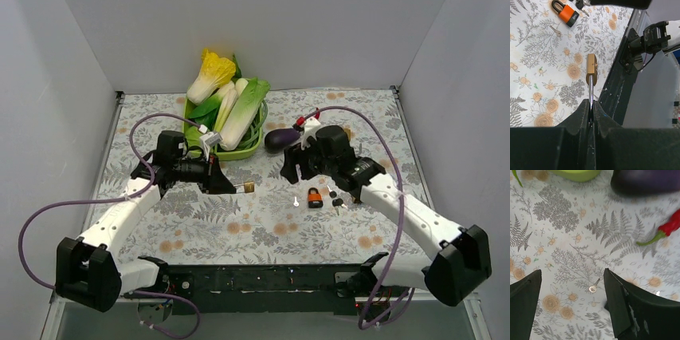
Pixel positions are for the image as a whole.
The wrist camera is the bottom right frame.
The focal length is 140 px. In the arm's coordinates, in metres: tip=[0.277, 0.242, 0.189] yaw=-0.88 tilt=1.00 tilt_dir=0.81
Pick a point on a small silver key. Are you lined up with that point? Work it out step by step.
Small silver key: pixel (592, 288)
Spot straight below the gripper: (588, 272)
Gap right in the picture ≈ 0.010 m
Gap up in the picture ≈ -0.035 m
Picture right, in the arm's axes = (cos(yaw), sin(yaw)) = (cos(-0.88), sin(-0.88)) = (0.637, -0.771)
Picture up, in the arm's axes = (-sin(yaw), cos(yaw)) = (0.771, 0.637)
Move = gap right × picture right + gap up × picture up = 0.010 × (0.637, -0.771) + (-0.035) × (0.771, 0.637) = (-0.021, -0.030) m
Goal = tip + move = (0.277, 0.242) + (-0.021, -0.030) = (0.256, 0.212) m
Distance to move = √((-0.021)² + (-0.030)²) = 0.037 m
Lined up (within 0.02 m)? 0.037 ≥ 0.02, so no
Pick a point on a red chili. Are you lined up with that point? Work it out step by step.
Red chili: pixel (676, 222)
Spot straight below the gripper: (588, 272)
Gap right in the picture ≈ 0.170 m
Gap up in the picture ≈ 0.093 m
Picture right, in the arm's axes = (cos(yaw), sin(yaw)) = (cos(-0.88), sin(-0.88)) = (0.637, -0.771)
Picture up, in the arm's axes = (-sin(yaw), cos(yaw)) = (0.771, 0.637)
Move = gap right × picture right + gap up × picture up = 0.170 × (0.637, -0.771) + 0.093 × (0.771, 0.637) = (0.180, -0.072) m
Goal = tip + move = (0.277, 0.242) + (0.180, -0.072) = (0.457, 0.170) m
Distance to move = √(0.180² + (-0.072)²) = 0.194 m
Lined up (within 0.02 m)? 0.194 ≥ 0.02, so no
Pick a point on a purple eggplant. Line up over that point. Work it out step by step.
Purple eggplant: pixel (650, 180)
Spot straight below the gripper: (588, 272)
Gap right in the picture ≈ 0.115 m
Gap up in the picture ≈ 0.155 m
Picture right, in the arm's axes = (cos(yaw), sin(yaw)) = (cos(-0.88), sin(-0.88)) = (0.637, -0.771)
Picture up, in the arm's axes = (-sin(yaw), cos(yaw)) = (0.771, 0.637)
Move = gap right × picture right + gap up × picture up = 0.115 × (0.637, -0.771) + 0.155 × (0.771, 0.637) = (0.193, 0.010) m
Goal = tip + move = (0.277, 0.242) + (0.193, 0.010) = (0.470, 0.252) m
Distance to move = √(0.193² + 0.010²) = 0.193 m
Lined up to begin with (within 0.02 m)? 0.193 ≥ 0.02, so no
